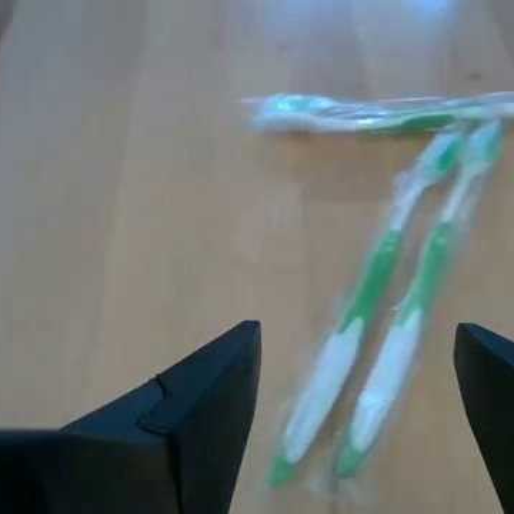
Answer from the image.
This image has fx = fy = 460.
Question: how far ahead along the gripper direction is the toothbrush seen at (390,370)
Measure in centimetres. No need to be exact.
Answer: 7cm.

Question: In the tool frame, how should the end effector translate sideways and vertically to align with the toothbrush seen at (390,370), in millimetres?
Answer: 21mm right and 51mm down.

